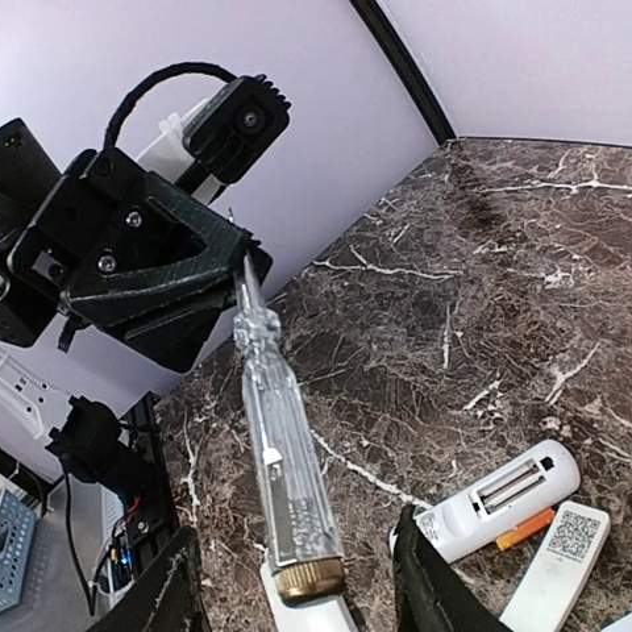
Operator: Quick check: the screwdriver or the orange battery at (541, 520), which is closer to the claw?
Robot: screwdriver
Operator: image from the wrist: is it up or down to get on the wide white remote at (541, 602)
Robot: down
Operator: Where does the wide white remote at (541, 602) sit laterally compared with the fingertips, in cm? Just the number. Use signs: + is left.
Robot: -14.2
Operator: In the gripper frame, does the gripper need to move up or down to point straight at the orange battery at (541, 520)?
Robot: down
